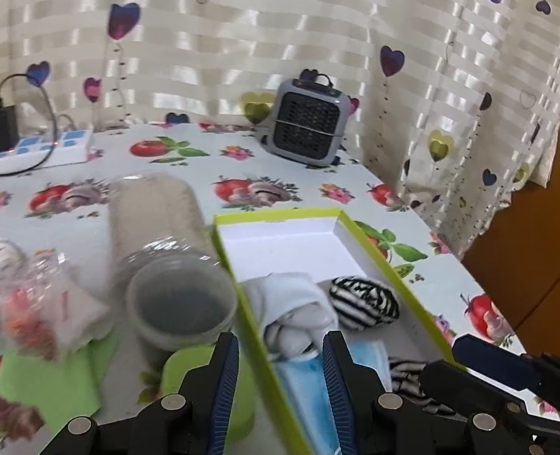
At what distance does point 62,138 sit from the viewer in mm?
400

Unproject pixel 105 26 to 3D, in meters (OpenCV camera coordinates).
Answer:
(-0.277, -0.334, 0.382)

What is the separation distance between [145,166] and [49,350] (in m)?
0.306

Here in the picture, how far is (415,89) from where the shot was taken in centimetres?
53.7

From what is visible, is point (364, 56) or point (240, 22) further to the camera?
point (364, 56)

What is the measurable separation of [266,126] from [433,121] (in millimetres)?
368

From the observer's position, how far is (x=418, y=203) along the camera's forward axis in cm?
80.8

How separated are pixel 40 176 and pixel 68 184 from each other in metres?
0.063

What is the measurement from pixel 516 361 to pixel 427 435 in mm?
127

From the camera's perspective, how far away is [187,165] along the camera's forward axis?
1.456 ft

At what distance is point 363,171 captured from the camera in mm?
558

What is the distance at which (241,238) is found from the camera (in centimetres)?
32.5

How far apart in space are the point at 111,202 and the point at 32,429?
20.2cm

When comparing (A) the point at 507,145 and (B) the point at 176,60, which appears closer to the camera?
(B) the point at 176,60

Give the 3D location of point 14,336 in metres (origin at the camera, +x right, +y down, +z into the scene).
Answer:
(-0.189, 0.071, 0.156)

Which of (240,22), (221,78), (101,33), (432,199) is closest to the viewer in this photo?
(101,33)

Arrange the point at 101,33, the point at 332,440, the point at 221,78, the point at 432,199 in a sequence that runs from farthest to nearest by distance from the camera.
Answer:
the point at 432,199 > the point at 221,78 > the point at 101,33 > the point at 332,440

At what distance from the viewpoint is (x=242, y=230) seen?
32.1 cm

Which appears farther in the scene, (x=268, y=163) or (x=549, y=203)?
(x=549, y=203)

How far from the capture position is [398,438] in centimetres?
5.7

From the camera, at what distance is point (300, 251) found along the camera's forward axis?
13.10 inches

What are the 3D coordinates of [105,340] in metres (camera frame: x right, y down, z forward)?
(-0.132, 0.082, 0.203)

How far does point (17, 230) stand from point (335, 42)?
23.63 inches
